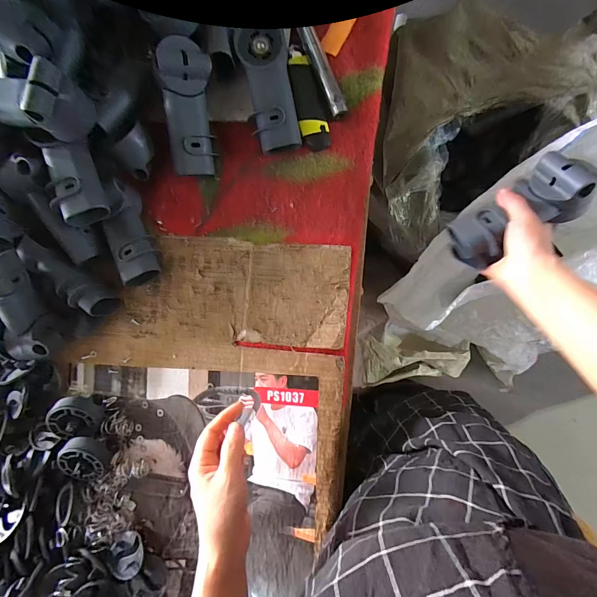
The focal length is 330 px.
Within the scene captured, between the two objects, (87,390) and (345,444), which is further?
(87,390)

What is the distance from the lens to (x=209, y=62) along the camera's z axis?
416mm

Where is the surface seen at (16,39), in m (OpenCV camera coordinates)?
(-0.320, -0.293, 0.370)

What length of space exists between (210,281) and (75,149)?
0.775 feet

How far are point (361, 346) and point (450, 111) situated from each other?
1.694 feet

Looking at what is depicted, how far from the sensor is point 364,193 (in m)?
0.459

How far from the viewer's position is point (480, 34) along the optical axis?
1.924 feet

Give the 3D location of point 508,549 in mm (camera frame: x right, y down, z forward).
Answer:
(115, 138, 178)

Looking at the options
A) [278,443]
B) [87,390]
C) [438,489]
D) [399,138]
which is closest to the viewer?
[438,489]

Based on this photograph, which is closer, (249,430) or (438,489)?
(438,489)

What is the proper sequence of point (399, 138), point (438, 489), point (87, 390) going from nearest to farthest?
1. point (438, 489)
2. point (87, 390)
3. point (399, 138)

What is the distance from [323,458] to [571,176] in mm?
447

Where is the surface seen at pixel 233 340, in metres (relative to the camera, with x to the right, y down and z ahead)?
(-0.093, 0.060, 0.463)

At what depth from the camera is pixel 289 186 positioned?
466 mm

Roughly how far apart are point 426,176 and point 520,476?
1.522ft

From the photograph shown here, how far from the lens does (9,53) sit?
381mm

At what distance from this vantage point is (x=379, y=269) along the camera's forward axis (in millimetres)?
907

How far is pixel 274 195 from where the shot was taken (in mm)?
469

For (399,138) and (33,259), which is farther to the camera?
(399,138)

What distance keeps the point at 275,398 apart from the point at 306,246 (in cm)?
21.5

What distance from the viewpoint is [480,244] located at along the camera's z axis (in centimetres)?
39.6

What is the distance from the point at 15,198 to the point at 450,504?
2.077 ft

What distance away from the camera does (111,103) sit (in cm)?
43.3
